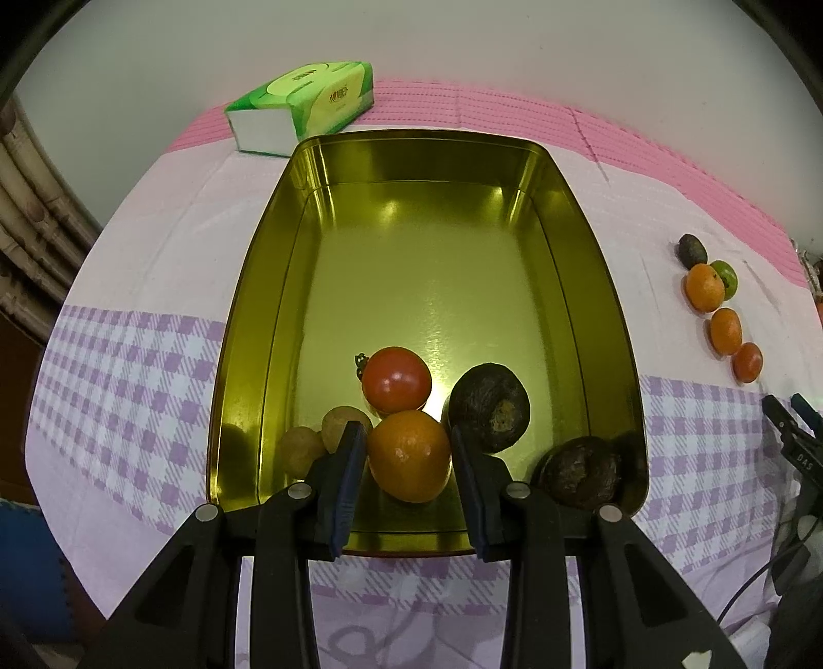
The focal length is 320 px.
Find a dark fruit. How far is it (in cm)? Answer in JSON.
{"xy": [489, 398], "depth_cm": 12.9}
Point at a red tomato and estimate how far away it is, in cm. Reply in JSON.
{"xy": [395, 380], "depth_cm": 13.6}
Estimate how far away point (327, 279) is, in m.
0.186
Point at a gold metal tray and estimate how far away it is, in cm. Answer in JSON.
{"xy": [452, 247], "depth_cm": 19.6}
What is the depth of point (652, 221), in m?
0.224
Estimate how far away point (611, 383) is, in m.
0.131
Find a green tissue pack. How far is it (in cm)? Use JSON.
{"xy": [315, 98], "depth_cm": 20.7}
